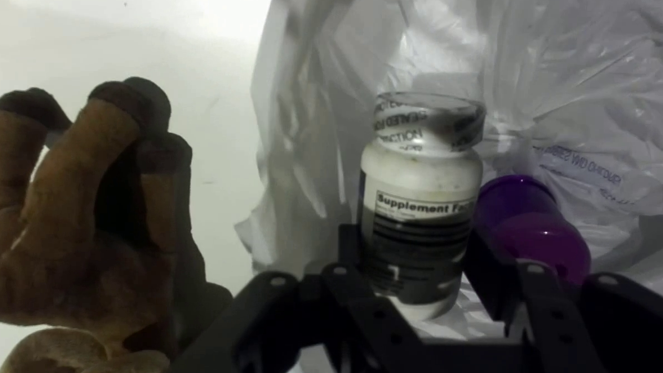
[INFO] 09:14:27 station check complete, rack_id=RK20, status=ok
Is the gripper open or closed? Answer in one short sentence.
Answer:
The gripper looks closed around a bottle.
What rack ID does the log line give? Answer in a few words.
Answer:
Rack ID RK20
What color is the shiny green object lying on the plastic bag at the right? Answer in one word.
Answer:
Purple
In the actual world, the white supplement bottle at column 421, row 177 is how far from the spot at column 531, row 229, in centimetres? Digits only.
Answer:
6.8
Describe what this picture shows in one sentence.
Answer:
A black gripper is at a white supplement bottle in front of a clear plastic bag, with a shiny rounded item beside it and a brown, finger-like object on the left.
